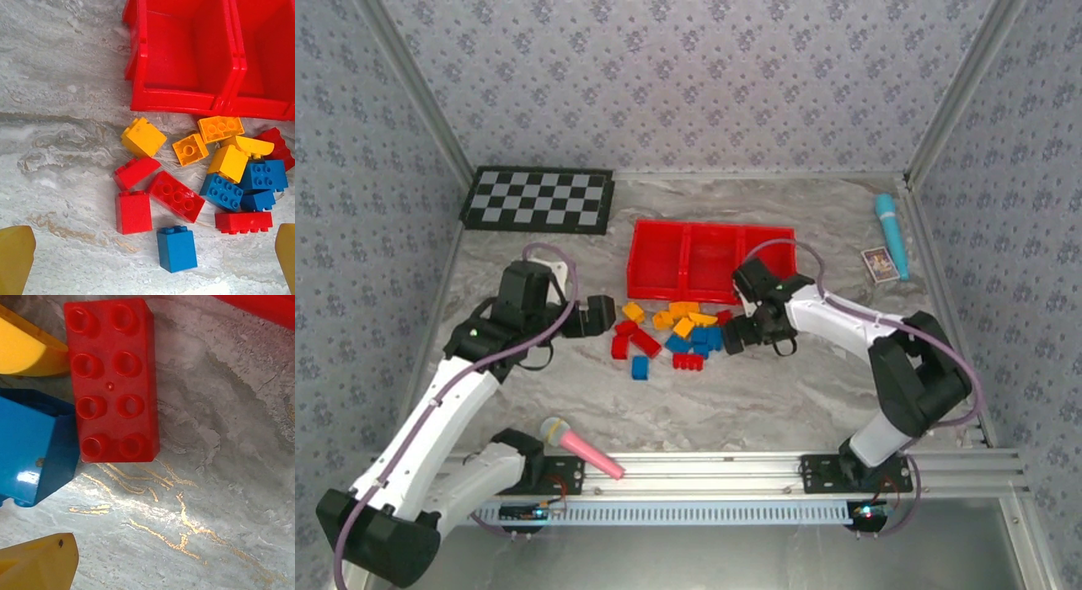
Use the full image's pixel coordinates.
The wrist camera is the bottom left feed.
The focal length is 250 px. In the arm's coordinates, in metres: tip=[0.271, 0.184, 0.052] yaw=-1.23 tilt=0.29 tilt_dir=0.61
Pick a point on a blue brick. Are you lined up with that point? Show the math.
Blue brick: pixel (17, 448)
Going straight down, the gripper lands at: (192, 505)
Offset right in the picture ≈ -0.064 m
Offset up in the picture ≈ 0.037 m
Picture right, in the arm's axes = (cos(yaw), sin(yaw)) = (cos(-1.23), sin(-1.23)) = (0.334, -0.942)
Picture up, in the arm's axes = (-sin(yaw), cos(yaw)) = (0.942, 0.334)
Move = offset right * picture right + offset up * picture up = -0.064 * (0.334, -0.942) + 0.037 * (0.942, 0.334) = (0.013, 0.073) m
Goal = tip + move = (0.271, 0.184) + (0.013, 0.073) = (0.284, 0.257) m
Length of the move = sqrt(0.013^2 + 0.073^2) = 0.074 m
Lined up (within 0.02 m)? 0.074 >= 0.02, so no
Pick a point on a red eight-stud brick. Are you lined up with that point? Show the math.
Red eight-stud brick: pixel (112, 378)
Going straight down, the gripper lands at: (192, 505)
Offset right in the picture ≈ -0.030 m
Offset up in the picture ≈ 0.063 m
Picture right, in the arm's axes = (cos(yaw), sin(yaw)) = (cos(-1.23), sin(-1.23)) = (0.334, -0.942)
Picture up, in the arm's axes = (-sin(yaw), cos(yaw)) = (0.942, 0.334)
Move = offset right * picture right + offset up * picture up = -0.030 * (0.334, -0.942) + 0.063 * (0.942, 0.334) = (0.049, 0.049) m
Goal = tip + move = (0.271, 0.184) + (0.049, 0.049) = (0.320, 0.233) m
Length of the move = sqrt(0.049^2 + 0.049^2) = 0.069 m
Lined up (within 0.02 m)? 0.069 >= 0.02, so no
